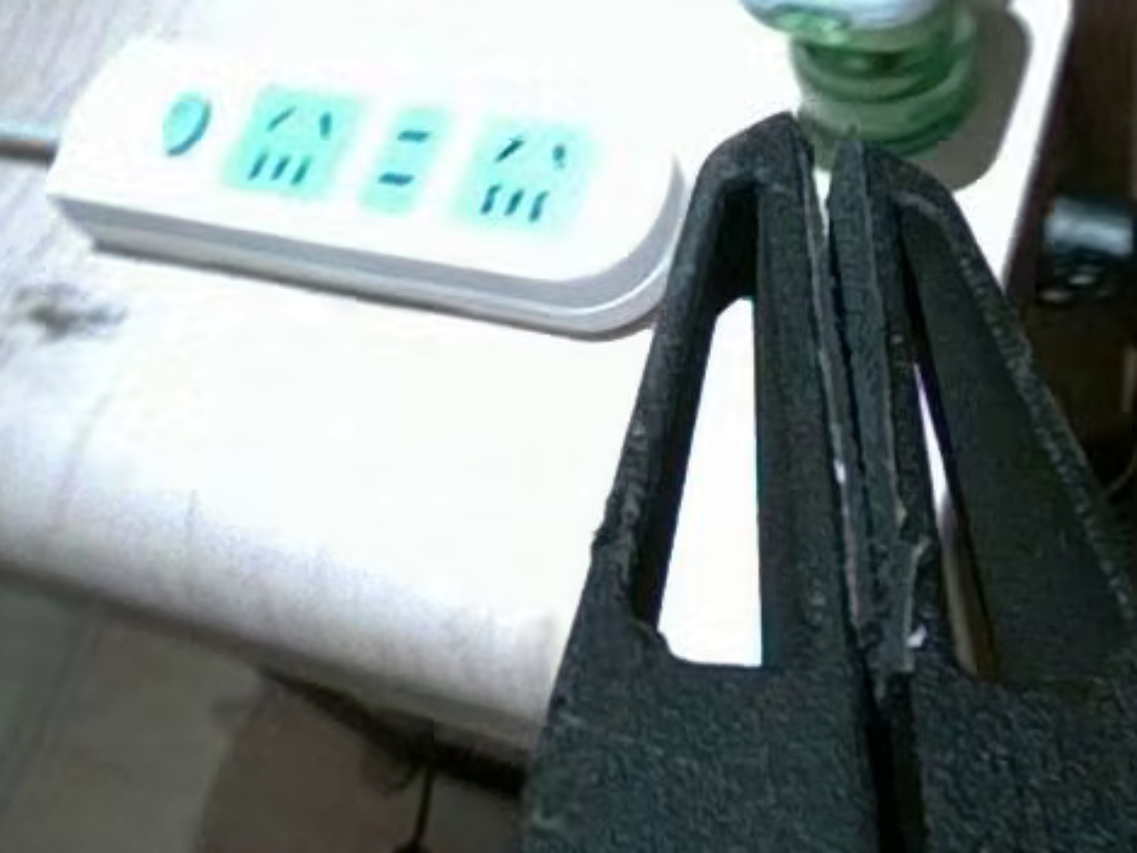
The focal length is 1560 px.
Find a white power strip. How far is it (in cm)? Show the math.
Position in the image: (391, 180)
Endpoints: (349, 290), (390, 64)
Size in pixels = sqrt((390 - 349)**2 + (290 - 64)**2) = 230 px
Physical size ~ 6.2 cm
Distance from the camera = focal length * physical size / size in pixels = 1560 * 6.2 / 230 = 42.1 cm
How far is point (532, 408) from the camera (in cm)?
37.9
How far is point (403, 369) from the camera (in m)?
0.397
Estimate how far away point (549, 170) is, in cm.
39.5
